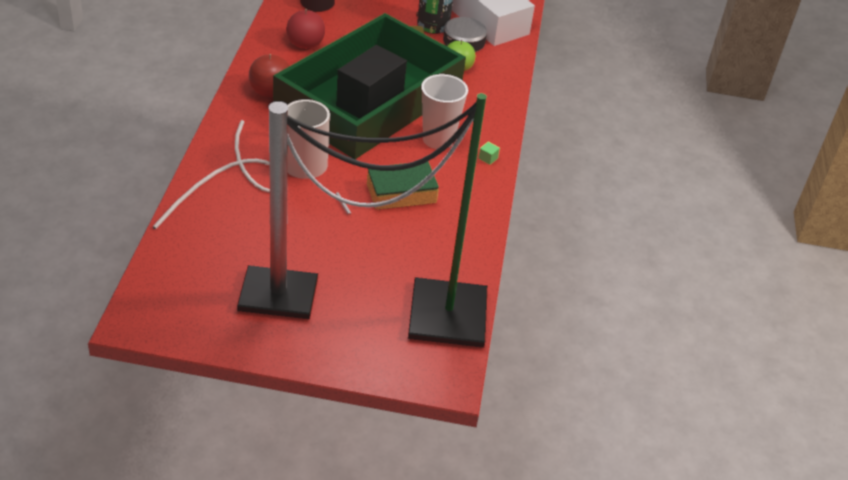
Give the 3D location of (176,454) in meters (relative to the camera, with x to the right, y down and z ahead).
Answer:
(-0.539, 0.467, 2.437)

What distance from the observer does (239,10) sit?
12.200 ft

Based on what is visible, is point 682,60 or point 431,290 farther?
point 682,60

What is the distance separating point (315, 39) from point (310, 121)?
29.8 cm

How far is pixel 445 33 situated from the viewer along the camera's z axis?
2.208m

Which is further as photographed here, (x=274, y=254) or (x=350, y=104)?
(x=350, y=104)

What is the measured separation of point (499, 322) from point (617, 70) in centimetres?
122.9

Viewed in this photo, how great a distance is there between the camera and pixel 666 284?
2.958 metres

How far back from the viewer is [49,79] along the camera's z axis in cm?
335.7

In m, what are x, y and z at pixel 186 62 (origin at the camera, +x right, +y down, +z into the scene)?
(-0.738, -0.552, 3.481)

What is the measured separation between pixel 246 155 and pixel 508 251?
3.955 ft

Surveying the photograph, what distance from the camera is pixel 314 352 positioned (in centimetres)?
162.3

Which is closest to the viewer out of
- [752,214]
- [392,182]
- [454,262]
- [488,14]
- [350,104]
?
[454,262]

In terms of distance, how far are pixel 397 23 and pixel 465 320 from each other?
2.337 ft

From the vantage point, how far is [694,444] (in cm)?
258.4

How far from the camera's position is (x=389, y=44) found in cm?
217.8

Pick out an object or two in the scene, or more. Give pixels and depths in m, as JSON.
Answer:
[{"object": "cube", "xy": [489, 153], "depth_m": 1.952}, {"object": "can", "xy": [465, 32], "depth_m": 2.203}]

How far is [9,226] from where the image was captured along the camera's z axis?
2895 millimetres
